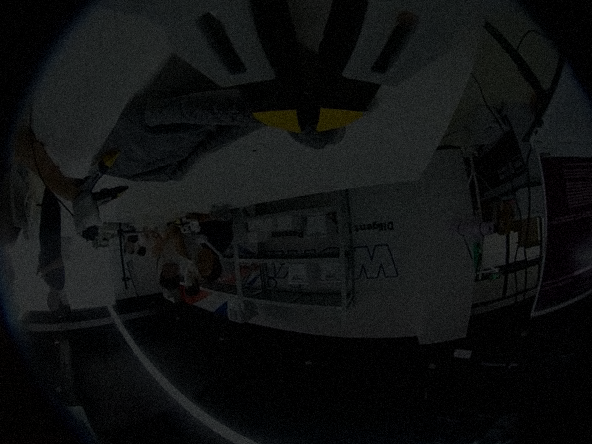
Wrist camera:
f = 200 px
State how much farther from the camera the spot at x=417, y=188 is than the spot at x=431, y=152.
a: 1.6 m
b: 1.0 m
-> a
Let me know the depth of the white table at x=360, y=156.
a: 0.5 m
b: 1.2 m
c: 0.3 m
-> a
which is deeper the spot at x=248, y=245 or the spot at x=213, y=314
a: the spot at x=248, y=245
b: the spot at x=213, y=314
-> b
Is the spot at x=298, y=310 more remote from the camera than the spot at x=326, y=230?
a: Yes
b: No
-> a
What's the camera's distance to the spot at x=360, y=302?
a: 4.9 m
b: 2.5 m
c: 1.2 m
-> b
